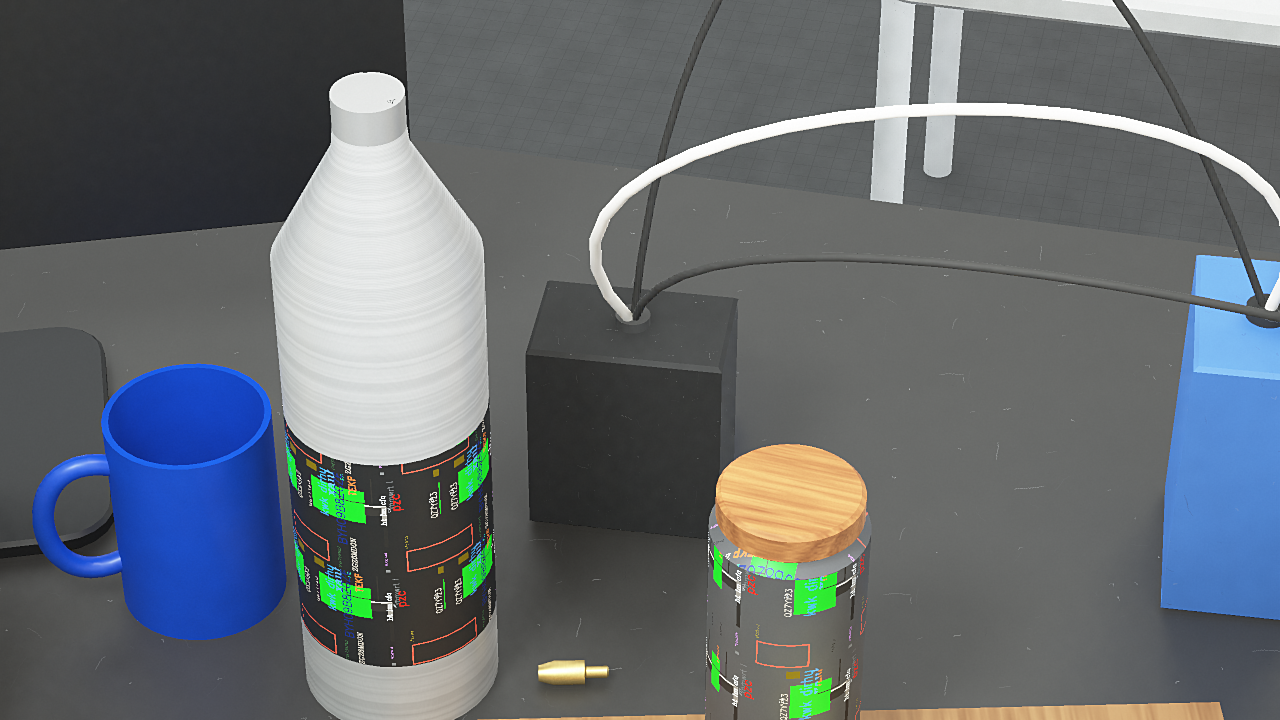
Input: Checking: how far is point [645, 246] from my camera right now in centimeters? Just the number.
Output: 145
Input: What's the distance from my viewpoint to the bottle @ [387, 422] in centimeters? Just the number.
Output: 129
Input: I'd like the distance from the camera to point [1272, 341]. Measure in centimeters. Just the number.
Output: 140
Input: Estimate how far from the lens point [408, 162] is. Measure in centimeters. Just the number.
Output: 126
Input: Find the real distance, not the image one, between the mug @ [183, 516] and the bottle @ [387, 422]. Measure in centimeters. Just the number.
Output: 16
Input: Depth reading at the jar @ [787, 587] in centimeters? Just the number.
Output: 130
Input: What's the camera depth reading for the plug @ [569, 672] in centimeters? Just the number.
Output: 142
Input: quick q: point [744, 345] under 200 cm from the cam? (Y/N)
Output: Y
